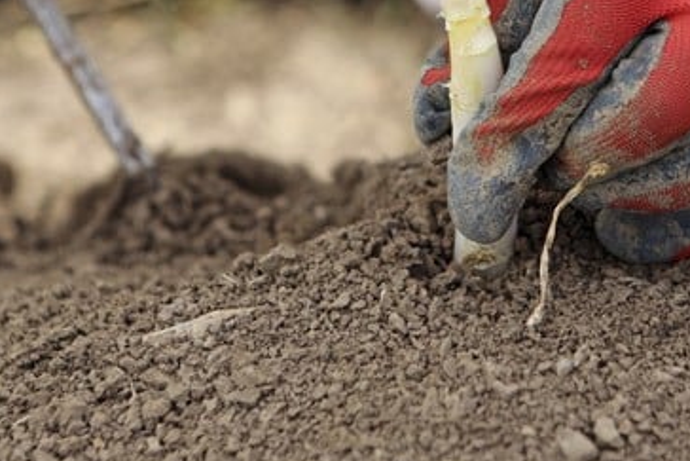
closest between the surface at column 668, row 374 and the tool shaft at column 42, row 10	the surface at column 668, row 374
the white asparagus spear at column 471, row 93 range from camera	58.6 cm
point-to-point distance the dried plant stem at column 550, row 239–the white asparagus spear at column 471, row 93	5.2 cm
